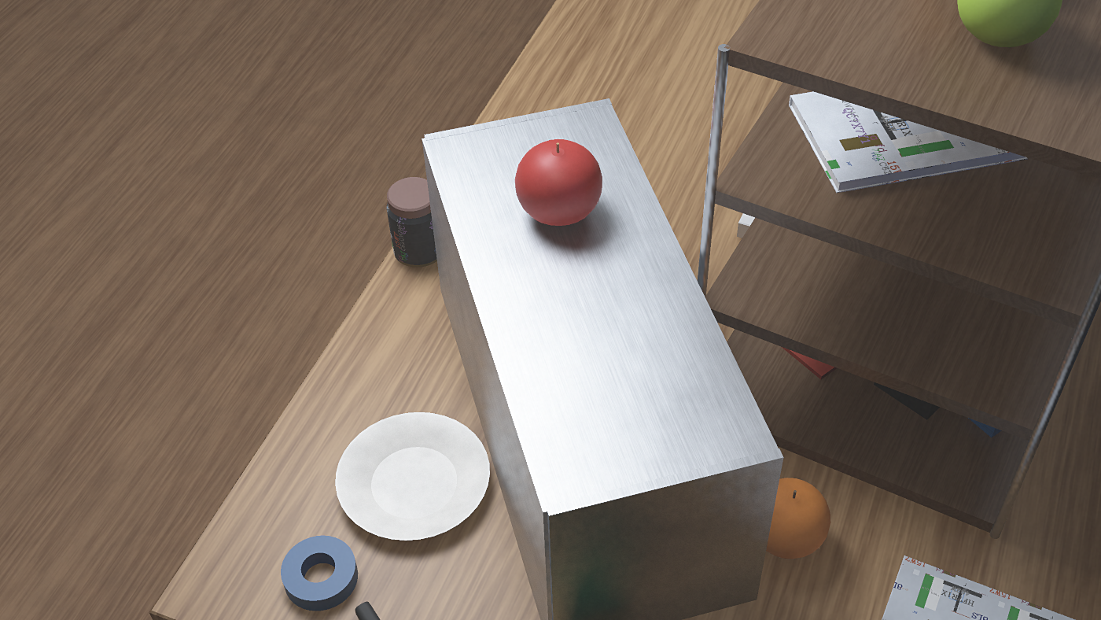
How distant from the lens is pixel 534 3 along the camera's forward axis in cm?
288.5

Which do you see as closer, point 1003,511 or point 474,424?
point 1003,511

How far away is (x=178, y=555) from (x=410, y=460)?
2.610 ft

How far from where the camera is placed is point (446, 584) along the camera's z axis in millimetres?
1237

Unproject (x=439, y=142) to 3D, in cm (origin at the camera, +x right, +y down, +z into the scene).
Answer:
(-11.1, -16.7, 131.4)

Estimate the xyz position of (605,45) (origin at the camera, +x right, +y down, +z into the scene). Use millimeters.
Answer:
(74, -359, 1783)

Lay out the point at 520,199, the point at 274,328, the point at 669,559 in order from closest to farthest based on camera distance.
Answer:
1. the point at 669,559
2. the point at 520,199
3. the point at 274,328

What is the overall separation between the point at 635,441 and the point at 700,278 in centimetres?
21.2

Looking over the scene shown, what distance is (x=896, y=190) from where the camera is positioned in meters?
1.13

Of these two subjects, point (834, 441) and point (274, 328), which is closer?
point (834, 441)

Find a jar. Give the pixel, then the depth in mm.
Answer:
[411,222], 1454 mm

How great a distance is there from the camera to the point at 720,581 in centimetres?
117.4

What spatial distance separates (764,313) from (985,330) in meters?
0.20

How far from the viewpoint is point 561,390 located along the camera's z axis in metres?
1.10

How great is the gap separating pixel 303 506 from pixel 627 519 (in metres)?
0.39

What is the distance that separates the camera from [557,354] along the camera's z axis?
1.13 meters

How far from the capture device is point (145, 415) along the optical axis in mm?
2149

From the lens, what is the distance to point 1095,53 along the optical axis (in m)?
1.01
